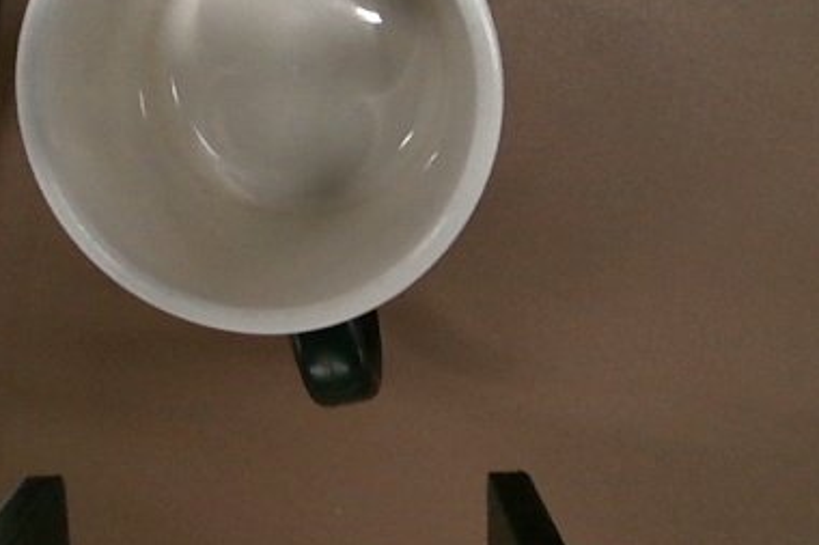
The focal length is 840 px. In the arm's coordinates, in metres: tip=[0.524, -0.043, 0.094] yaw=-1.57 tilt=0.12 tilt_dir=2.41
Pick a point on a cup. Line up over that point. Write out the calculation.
Cup: pixel (264, 93)
Spot straight below the gripper: (301, 394)
Offset right in the picture ≈ -0.015 m
Offset up in the picture ≈ 0.071 m
Picture right, in the arm's axes = (cos(yaw), sin(yaw)) = (cos(-1.57), sin(-1.57)) = (0.001, -1.000)
Picture up, in the arm's axes = (-sin(yaw), cos(yaw)) = (1.000, 0.001)
Move = offset right × picture right + offset up × picture up = -0.015 × (0.001, -1.000) + 0.071 × (1.000, 0.001) = (0.071, 0.015) m
Target = tip + move = (0.524, -0.043) + (0.071, 0.015) = (0.595, -0.028) m
Distance to move = √(0.071² + 0.015²) = 0.073 m
Lined up already (within 0.02 m)? 0.073 ≥ 0.02, so no
